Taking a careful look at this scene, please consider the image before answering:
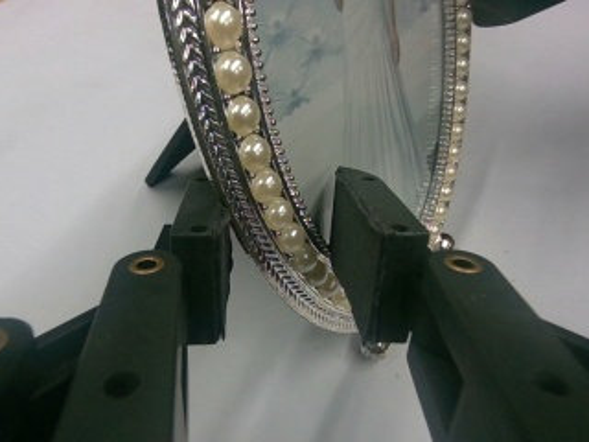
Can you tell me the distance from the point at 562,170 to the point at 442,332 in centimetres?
19.8

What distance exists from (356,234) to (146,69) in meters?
0.223

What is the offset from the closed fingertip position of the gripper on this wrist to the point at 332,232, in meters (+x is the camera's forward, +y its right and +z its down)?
(0.002, 0.015, 0.008)

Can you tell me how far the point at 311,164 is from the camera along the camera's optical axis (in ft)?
0.363

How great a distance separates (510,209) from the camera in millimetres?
203

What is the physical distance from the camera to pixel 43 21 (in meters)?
0.287

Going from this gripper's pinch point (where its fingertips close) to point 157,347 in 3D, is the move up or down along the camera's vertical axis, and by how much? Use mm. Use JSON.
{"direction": "down", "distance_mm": 23}

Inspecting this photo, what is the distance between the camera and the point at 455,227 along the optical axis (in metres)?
0.192

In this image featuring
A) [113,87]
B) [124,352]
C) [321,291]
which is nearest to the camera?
[124,352]

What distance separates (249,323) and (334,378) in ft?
0.120

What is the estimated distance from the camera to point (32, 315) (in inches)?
5.71

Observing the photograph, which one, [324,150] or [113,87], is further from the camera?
[113,87]

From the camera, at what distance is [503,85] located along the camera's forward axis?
0.273 meters

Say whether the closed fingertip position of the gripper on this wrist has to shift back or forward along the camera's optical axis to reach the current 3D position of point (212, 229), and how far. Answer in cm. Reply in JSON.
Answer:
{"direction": "back", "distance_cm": 2.8}

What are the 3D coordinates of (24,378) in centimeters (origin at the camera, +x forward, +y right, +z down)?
(5.4, -3.9, 2.3)

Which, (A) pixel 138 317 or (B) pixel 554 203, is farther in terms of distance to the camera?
(B) pixel 554 203

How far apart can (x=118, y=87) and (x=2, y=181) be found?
9.1cm

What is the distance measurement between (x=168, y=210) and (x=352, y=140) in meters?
0.098

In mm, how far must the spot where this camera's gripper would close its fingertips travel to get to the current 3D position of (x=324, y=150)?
22

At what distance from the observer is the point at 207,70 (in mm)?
79

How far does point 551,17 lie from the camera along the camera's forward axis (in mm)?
344

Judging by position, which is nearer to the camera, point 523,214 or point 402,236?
point 402,236

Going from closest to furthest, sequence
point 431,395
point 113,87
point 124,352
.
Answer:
point 124,352, point 431,395, point 113,87

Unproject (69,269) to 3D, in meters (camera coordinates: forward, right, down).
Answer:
(0.159, -0.094, 0.020)

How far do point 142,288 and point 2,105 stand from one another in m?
0.226

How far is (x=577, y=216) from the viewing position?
0.667ft

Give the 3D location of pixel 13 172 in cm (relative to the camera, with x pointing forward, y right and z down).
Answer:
(18.9, -14.2, -2.5)
